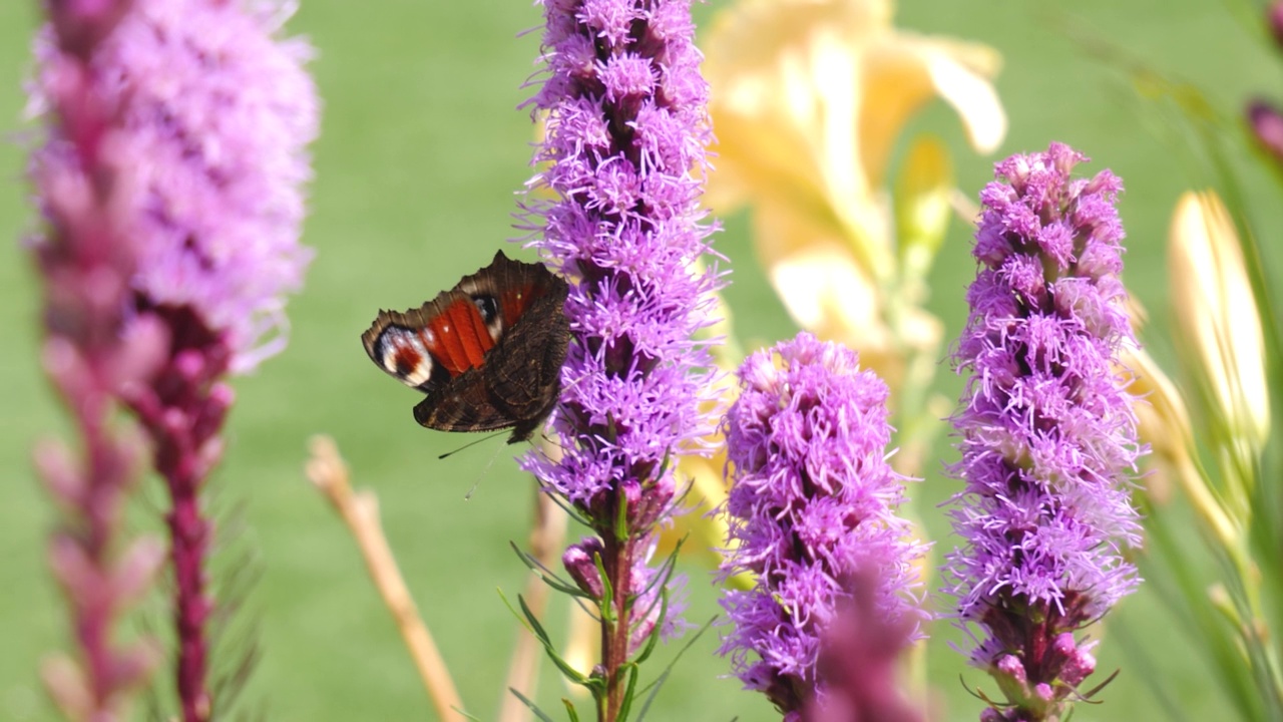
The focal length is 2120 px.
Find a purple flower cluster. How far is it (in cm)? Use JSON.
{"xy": [1042, 432], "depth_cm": 33.8}
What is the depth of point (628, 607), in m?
0.37
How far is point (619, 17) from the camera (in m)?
0.36
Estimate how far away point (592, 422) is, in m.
0.37
